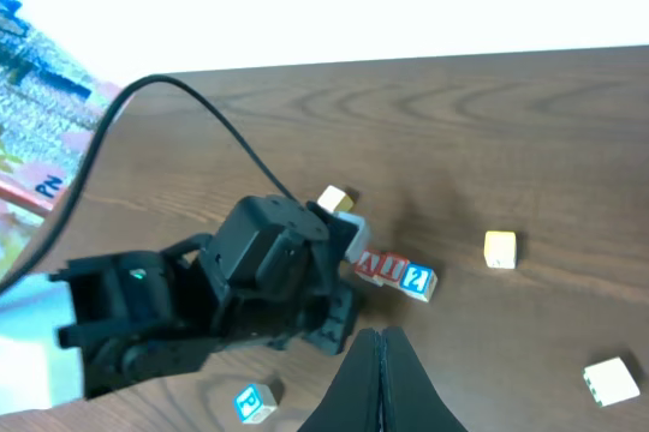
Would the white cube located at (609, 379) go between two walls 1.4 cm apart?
No
